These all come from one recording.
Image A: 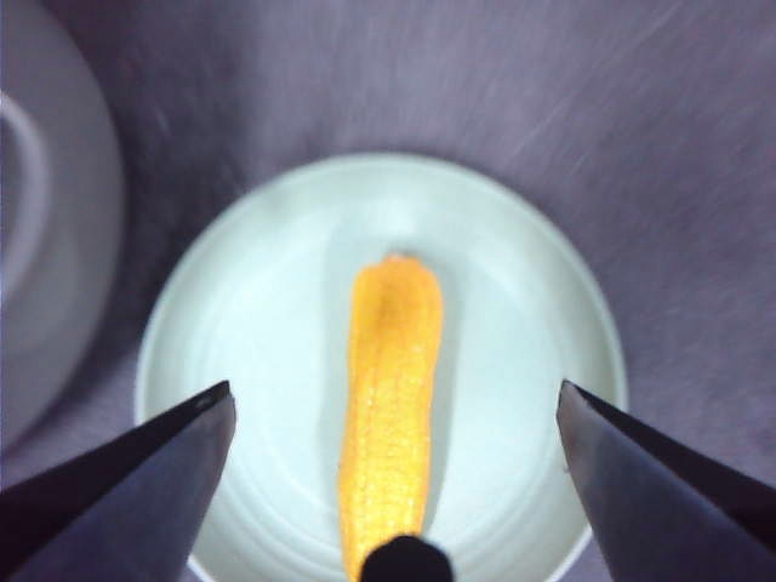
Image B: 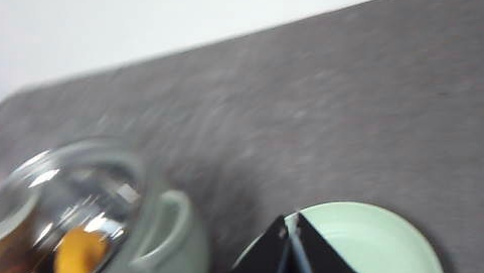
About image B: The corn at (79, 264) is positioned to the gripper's left.
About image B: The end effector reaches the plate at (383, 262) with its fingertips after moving 83 millimeters to the right, 175 millimeters down and 219 millimeters forward.
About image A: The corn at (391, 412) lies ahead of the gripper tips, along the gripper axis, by 63 millimeters.
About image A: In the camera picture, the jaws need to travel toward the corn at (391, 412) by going down.
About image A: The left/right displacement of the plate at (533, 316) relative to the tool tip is 61 millimeters to the right.
